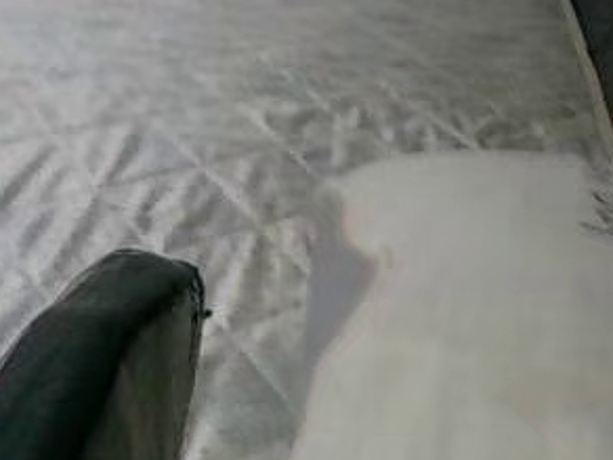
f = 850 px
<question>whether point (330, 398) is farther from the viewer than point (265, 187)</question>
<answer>no</answer>
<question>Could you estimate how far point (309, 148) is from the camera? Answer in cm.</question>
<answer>84.0</answer>
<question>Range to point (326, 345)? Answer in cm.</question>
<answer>49.1</answer>
